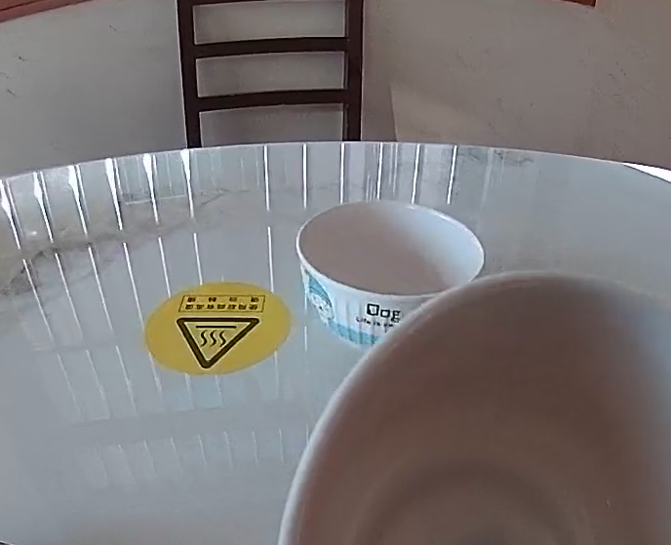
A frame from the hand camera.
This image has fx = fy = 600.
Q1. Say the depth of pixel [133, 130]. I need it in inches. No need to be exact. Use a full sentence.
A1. Pixel [133, 130] sits 46in from the camera.

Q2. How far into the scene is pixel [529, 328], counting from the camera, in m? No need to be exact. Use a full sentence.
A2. Pixel [529, 328] lies at roughly 0.12m from the camera.

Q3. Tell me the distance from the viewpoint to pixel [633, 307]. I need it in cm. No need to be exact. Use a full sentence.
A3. The z-distance from the camera to pixel [633, 307] is 11cm.

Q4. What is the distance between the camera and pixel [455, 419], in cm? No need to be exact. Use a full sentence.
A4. The depth of pixel [455, 419] is 13cm.

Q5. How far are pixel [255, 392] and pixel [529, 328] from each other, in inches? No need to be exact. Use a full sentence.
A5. Pixel [255, 392] and pixel [529, 328] are 10in apart.

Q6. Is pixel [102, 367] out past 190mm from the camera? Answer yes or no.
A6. yes

